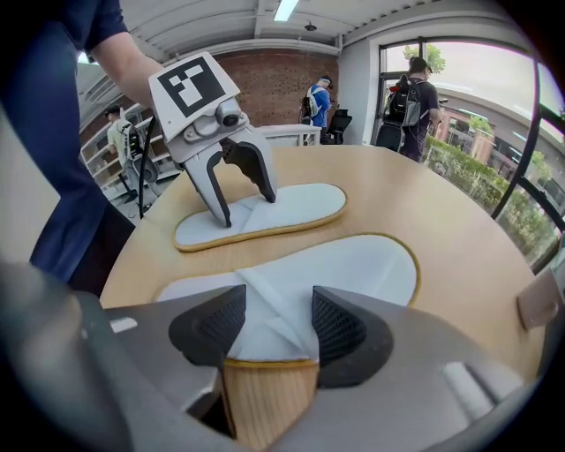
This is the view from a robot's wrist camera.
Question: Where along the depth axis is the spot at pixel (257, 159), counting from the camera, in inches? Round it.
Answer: 7in

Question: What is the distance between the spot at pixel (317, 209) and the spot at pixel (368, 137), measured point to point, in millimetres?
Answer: 3178mm

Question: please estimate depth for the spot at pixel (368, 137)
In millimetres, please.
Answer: 2194mm

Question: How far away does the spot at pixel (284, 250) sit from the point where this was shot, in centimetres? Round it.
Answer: 15cm

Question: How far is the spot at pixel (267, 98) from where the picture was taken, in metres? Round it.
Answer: 2.28m

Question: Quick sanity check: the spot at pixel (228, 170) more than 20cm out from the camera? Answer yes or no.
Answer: yes

